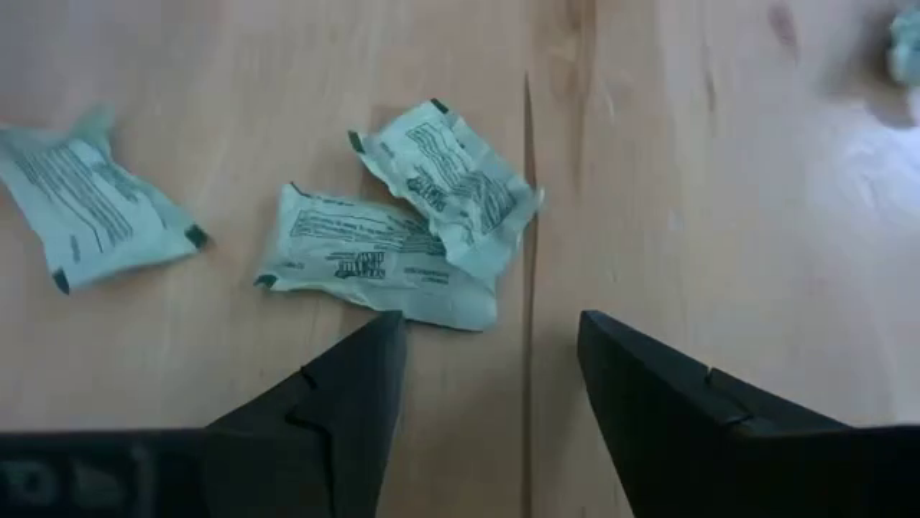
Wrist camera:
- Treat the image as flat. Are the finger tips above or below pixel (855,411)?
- The finger tips appear above pixel (855,411) in the image.
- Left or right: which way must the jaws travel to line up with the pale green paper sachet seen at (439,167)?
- Looks like left.
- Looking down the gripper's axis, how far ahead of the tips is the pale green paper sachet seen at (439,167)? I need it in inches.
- About 1in.
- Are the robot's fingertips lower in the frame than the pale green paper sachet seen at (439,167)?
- Yes.
